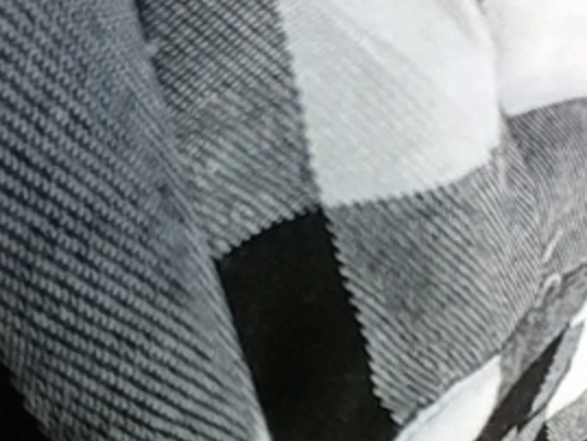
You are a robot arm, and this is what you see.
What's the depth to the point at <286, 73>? approximately 84 mm
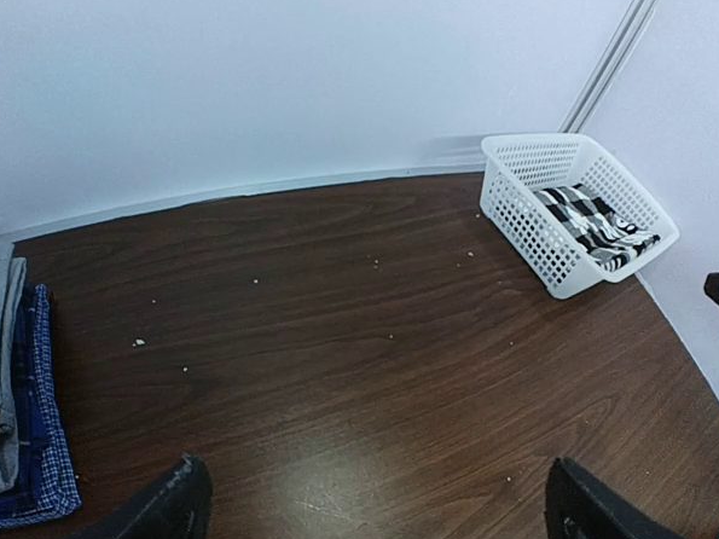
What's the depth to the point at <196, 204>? approximately 476 mm
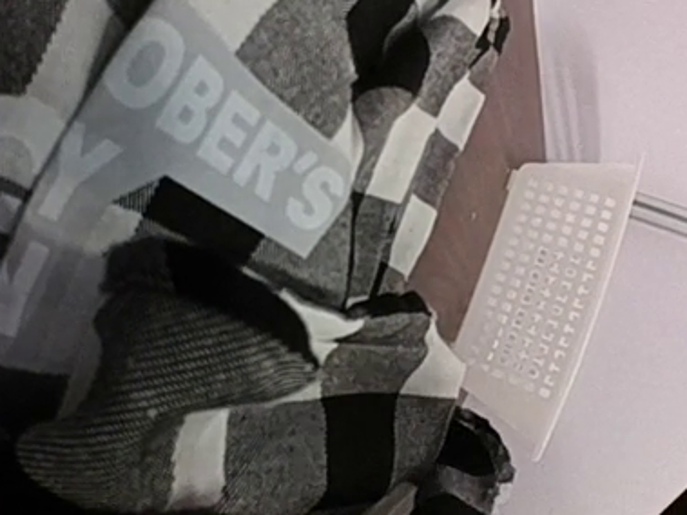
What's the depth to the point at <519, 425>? approximately 446 mm
